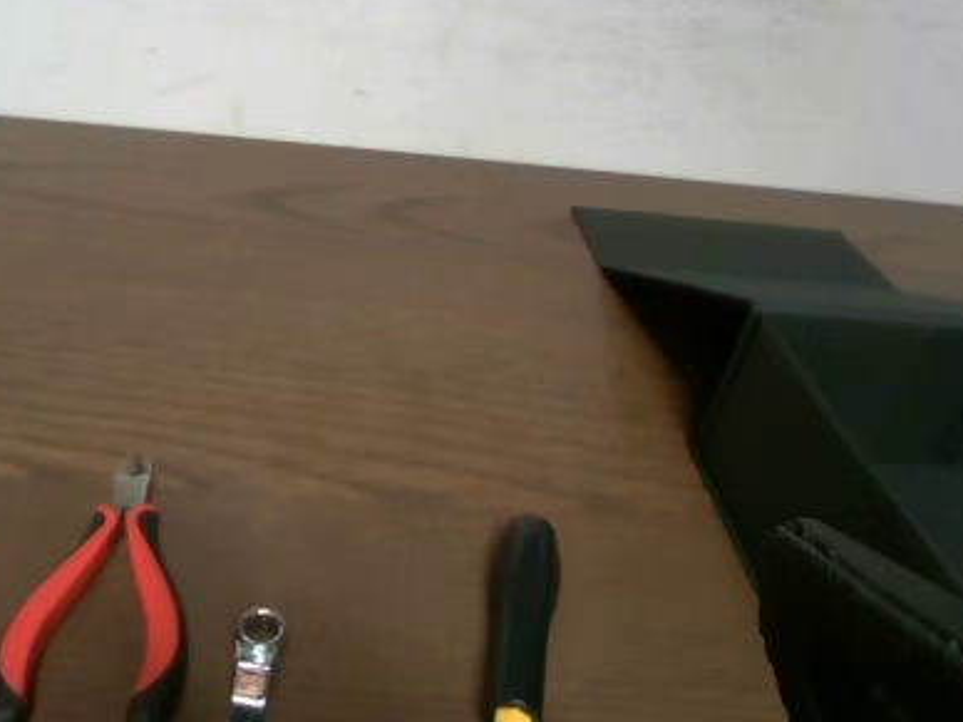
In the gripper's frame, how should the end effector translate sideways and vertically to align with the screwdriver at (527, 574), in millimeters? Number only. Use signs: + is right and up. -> [55, -144]
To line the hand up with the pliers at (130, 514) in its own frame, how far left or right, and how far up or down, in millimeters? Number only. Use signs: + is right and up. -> [-86, -131]
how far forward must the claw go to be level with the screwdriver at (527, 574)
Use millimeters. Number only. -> 135
